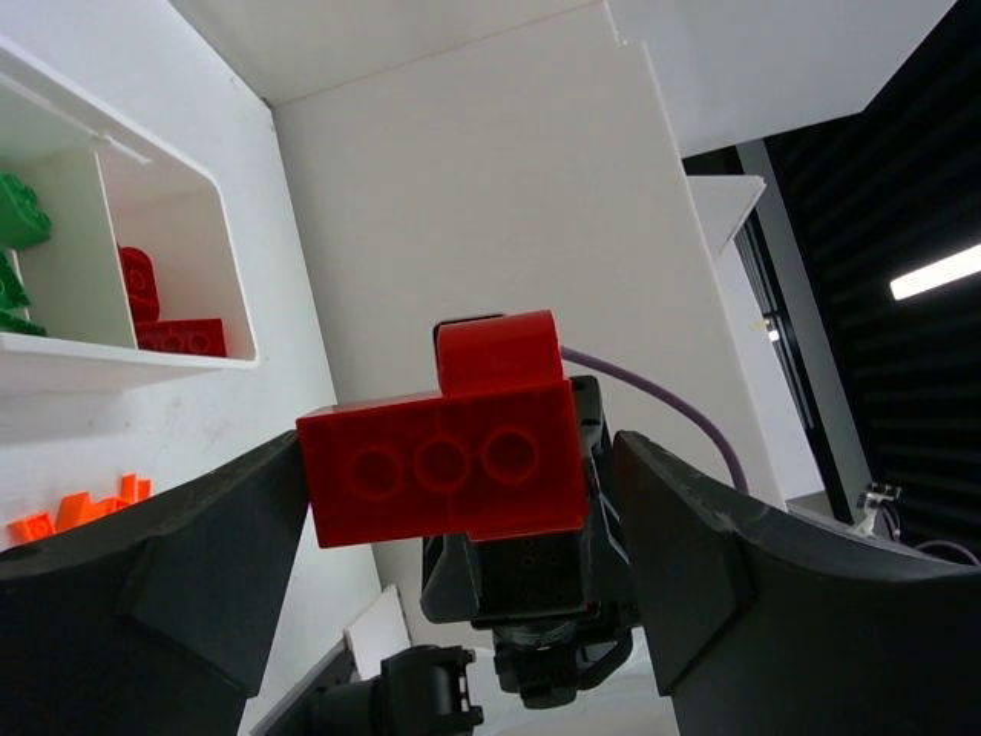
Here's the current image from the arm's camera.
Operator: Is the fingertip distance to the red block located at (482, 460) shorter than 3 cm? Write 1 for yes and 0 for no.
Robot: 1
